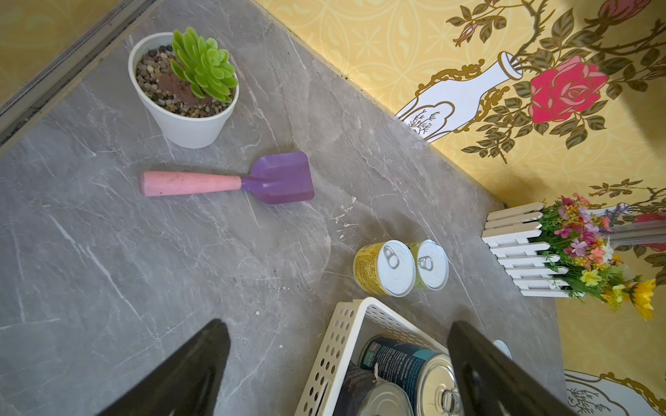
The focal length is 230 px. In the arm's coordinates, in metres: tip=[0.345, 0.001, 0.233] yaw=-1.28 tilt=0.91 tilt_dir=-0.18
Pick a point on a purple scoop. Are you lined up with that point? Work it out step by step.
Purple scoop: pixel (278, 181)
Going straight down, the gripper lands at: (240, 299)
Offset right in the picture ≈ 0.033 m
Offset up in the picture ≈ 0.149 m
Picture right, in the arm's axes = (cos(yaw), sin(yaw)) = (cos(-1.28), sin(-1.28)) = (0.287, -0.958)
Picture up, in the arm's axes = (-sin(yaw), cos(yaw)) = (0.958, 0.287)
Move = offset right × picture right + offset up × picture up = 0.033 × (0.287, -0.958) + 0.149 × (0.958, 0.287) = (0.152, 0.011) m
Target = tip + move = (0.345, 0.001) + (0.152, 0.011) = (0.497, 0.012) m
Length of the move = √(0.152² + 0.011²) = 0.152 m
Lined up (within 0.02 m)? 0.152 ≥ 0.02, so no
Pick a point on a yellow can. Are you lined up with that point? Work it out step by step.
Yellow can: pixel (385, 266)
Going straight down, the gripper lands at: (240, 299)
Offset right in the picture ≈ 0.181 m
Offset up in the picture ≈ 0.039 m
Picture right, in the arm's axes = (cos(yaw), sin(yaw)) = (cos(-1.28), sin(-1.28)) = (0.287, -0.958)
Picture up, in the arm's axes = (-sin(yaw), cos(yaw)) = (0.958, 0.287)
Move = offset right × picture right + offset up × picture up = 0.181 × (0.287, -0.958) + 0.039 × (0.958, 0.287) = (0.089, -0.162) m
Target = tip + move = (0.345, 0.001) + (0.089, -0.162) = (0.434, -0.161) m
Length of the move = √(0.089² + (-0.162)²) = 0.185 m
Lined up (within 0.02 m)? 0.185 ≥ 0.02, so no
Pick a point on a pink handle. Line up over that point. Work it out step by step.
Pink handle: pixel (158, 184)
Going straight down, the gripper lands at: (240, 299)
Offset right in the picture ≈ -0.100 m
Offset up in the picture ≈ 0.112 m
Picture right, in the arm's axes = (cos(yaw), sin(yaw)) = (cos(-1.28), sin(-1.28)) = (0.287, -0.958)
Picture up, in the arm's axes = (-sin(yaw), cos(yaw)) = (0.958, 0.287)
Move = offset right × picture right + offset up × picture up = -0.100 × (0.287, -0.958) + 0.112 × (0.958, 0.287) = (0.079, 0.128) m
Target = tip + move = (0.345, 0.001) + (0.079, 0.128) = (0.424, 0.129) m
Length of the move = √(0.079² + 0.128²) = 0.150 m
Already lined up (within 0.02 m)? 0.150 ≥ 0.02, so no
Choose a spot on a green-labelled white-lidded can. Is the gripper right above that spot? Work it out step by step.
Green-labelled white-lidded can: pixel (431, 259)
Going straight down, the gripper lands at: (240, 299)
Offset right in the picture ≈ 0.281 m
Offset up in the picture ≈ 0.053 m
Picture right, in the arm's axes = (cos(yaw), sin(yaw)) = (cos(-1.28), sin(-1.28)) = (0.287, -0.958)
Picture up, in the arm's axes = (-sin(yaw), cos(yaw)) = (0.958, 0.287)
Move = offset right × picture right + offset up × picture up = 0.281 × (0.287, -0.958) + 0.053 × (0.958, 0.287) = (0.131, -0.254) m
Target = tip + move = (0.345, 0.001) + (0.131, -0.254) = (0.476, -0.253) m
Length of the move = √(0.131² + (-0.254)²) = 0.286 m
Lined up (within 0.02 m)? 0.286 ≥ 0.02, so no
